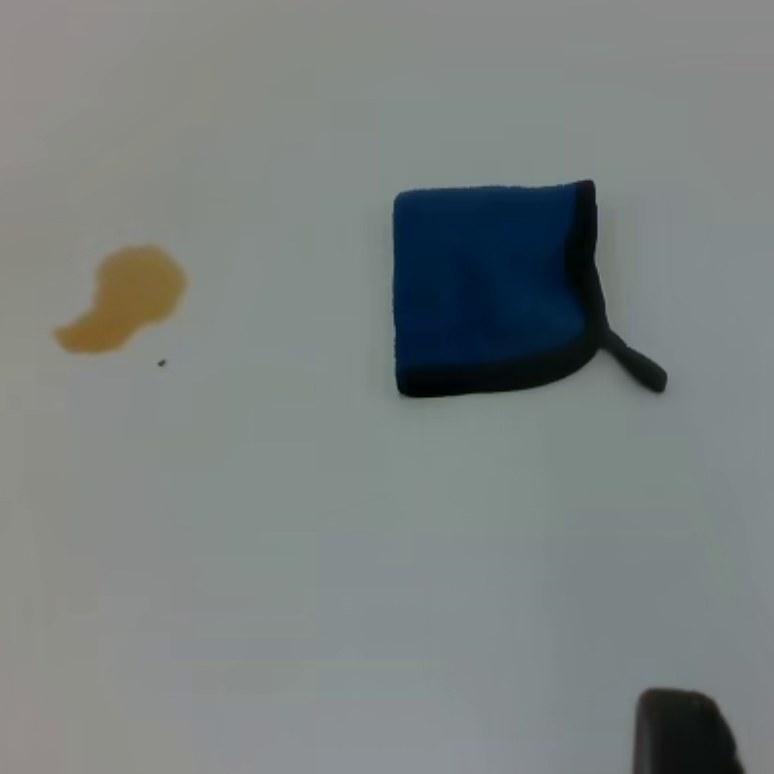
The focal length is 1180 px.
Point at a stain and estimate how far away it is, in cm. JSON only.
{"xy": [140, 280], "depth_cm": 62.6}
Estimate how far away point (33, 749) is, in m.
0.50
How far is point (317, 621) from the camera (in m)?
0.52
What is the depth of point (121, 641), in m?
0.52
